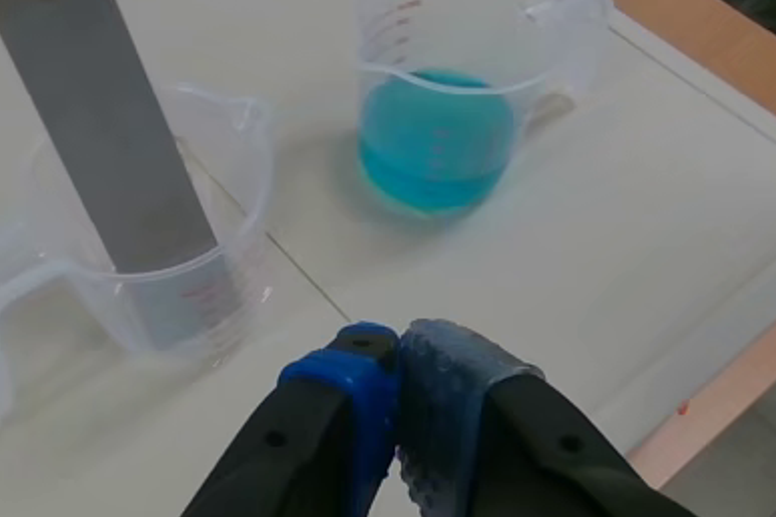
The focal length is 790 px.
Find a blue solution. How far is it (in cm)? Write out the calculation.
Position in the image: (434, 147)
Edges: (362, 135), (506, 160)
Size in the image = √((506 - 362)² + (160 - 135)²) = 146 px
True size ≈ 6.9 cm
Distance = focal length × true size / size in the image = 790 × 6.9 / 146 = 37.3 cm
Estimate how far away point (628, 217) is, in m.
0.393
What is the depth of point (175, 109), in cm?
31.8
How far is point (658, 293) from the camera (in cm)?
37.0
